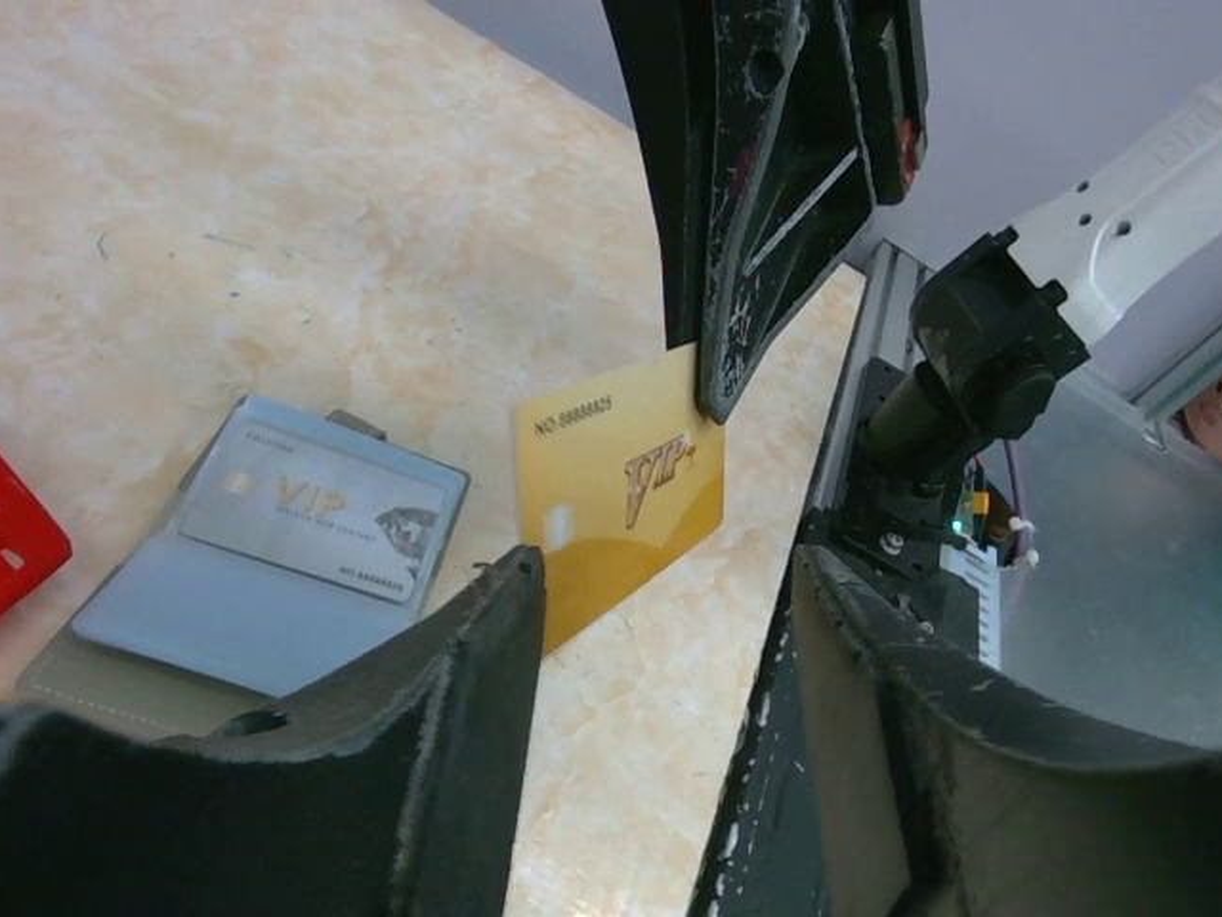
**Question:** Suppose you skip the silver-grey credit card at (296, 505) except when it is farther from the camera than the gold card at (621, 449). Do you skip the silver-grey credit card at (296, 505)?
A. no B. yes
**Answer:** A

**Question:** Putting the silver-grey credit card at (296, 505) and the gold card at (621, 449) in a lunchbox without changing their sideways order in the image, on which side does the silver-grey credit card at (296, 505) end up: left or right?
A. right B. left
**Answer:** B

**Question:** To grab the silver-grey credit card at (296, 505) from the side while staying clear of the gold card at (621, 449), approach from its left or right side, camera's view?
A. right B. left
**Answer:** B

